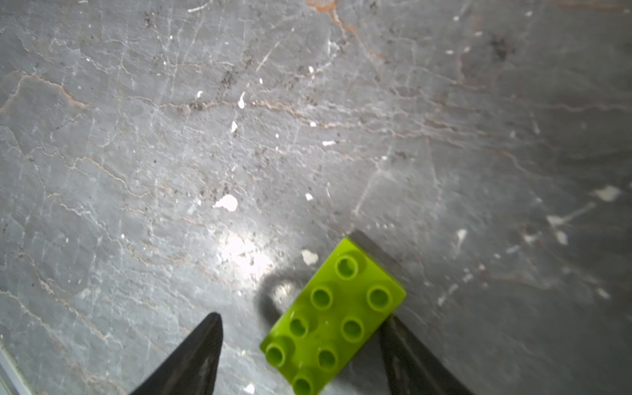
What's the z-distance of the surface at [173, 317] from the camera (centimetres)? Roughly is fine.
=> About 13 cm
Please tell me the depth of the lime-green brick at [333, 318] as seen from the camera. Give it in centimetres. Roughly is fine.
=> About 9 cm
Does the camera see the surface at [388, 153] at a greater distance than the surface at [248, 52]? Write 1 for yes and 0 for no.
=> 0
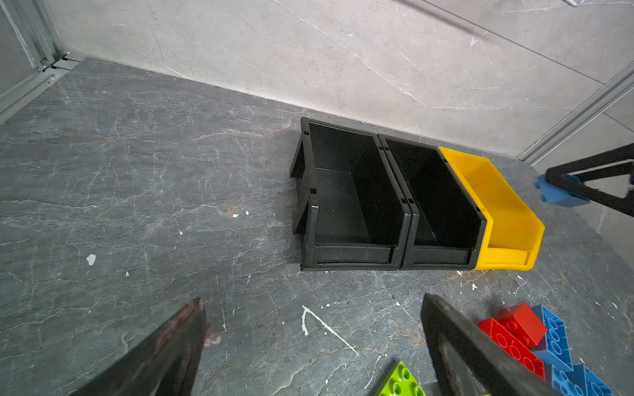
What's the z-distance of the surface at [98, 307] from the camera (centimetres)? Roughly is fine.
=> About 18 cm
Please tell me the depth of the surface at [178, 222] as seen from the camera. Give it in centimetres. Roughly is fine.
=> About 25 cm
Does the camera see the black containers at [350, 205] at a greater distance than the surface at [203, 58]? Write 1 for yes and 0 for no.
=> 0
